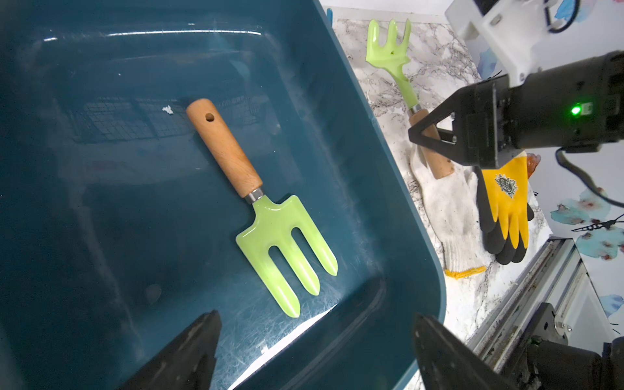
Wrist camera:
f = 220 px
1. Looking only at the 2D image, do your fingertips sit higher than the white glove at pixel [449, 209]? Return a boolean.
False
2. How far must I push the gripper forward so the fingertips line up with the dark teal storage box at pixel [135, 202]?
Around 0.088 metres
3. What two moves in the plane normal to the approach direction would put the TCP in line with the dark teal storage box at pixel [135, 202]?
Left 0.140 metres / up 0.009 metres
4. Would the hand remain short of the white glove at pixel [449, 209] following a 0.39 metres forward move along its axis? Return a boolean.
False
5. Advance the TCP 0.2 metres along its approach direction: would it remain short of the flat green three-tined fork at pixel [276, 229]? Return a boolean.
False
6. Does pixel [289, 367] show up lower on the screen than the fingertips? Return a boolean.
True
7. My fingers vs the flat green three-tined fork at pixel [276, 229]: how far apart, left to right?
Left 0.036 metres
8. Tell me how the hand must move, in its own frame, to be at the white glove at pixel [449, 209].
Right 0.203 metres / down 0.075 metres / forward 0.226 metres
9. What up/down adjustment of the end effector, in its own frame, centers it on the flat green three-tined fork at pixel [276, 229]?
Down 0.030 metres
